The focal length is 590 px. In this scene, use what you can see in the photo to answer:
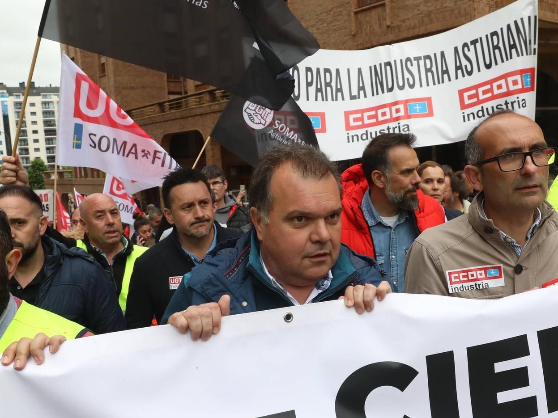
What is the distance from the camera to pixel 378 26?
16133 millimetres

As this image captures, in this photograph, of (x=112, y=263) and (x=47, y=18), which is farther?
(x=112, y=263)

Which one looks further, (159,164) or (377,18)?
(377,18)

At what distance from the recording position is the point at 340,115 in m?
5.73

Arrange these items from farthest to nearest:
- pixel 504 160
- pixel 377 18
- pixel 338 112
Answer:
1. pixel 377 18
2. pixel 338 112
3. pixel 504 160

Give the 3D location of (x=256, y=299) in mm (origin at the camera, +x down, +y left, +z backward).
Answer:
(317, 77, -2059)

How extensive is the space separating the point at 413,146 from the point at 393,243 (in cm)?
124

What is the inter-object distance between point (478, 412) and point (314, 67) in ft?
14.5

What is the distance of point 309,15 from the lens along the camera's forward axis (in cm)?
1857

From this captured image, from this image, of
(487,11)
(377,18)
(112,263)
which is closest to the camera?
(112,263)

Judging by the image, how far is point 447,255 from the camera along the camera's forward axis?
2173mm

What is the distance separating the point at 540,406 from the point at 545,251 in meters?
0.66

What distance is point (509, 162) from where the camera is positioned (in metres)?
2.11

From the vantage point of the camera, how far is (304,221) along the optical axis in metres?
1.97

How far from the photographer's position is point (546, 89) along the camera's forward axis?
629 inches

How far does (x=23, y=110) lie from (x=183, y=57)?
3.19 ft

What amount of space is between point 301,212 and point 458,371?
70 cm

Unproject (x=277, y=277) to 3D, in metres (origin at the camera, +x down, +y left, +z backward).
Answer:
(0.24, 0.00, -2.05)

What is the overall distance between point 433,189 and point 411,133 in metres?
0.53

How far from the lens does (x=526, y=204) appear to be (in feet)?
6.89

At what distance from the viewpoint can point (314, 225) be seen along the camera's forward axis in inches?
76.7

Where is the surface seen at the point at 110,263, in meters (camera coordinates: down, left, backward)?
(0.43, 1.33, -4.75)

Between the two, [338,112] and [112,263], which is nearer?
[112,263]
